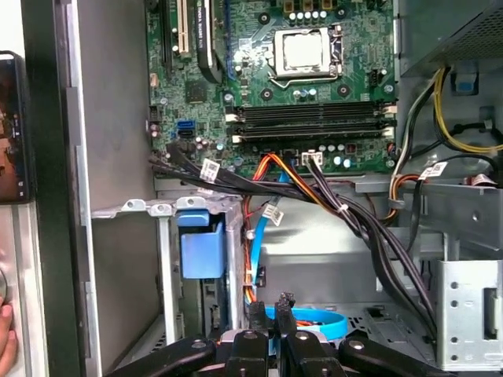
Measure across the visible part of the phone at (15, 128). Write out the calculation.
Actual size ≈ 16.2 cm
Edge pixels: (15, 54), (15, 203)
Size in the image = 203 − 54 = 149 px
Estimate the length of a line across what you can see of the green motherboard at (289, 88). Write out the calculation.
Actual size ≈ 24.3 cm
Edge pixels: (150, 88), (394, 88)
Size in the image = 394 − 150 = 244 px
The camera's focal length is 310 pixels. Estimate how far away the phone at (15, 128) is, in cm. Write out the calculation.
Depth = focal length × actual size ÷ size in the image = 310 × 16.2 ÷ 149 = 33.7 cm
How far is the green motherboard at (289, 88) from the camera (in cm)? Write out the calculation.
Depth = focal length × actual size ÷ size in the image = 310 × 24.3 ÷ 244 = 30.9 cm
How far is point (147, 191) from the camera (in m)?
0.313
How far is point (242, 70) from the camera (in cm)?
30.9
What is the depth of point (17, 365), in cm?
36.3
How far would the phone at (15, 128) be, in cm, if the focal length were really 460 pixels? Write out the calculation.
Depth = focal length × actual size ÷ size in the image = 460 × 16.2 ÷ 149 = 50.0 cm
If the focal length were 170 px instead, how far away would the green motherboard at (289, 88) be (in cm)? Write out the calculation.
Depth = focal length × actual size ÷ size in the image = 170 × 24.3 ÷ 244 = 16.9 cm
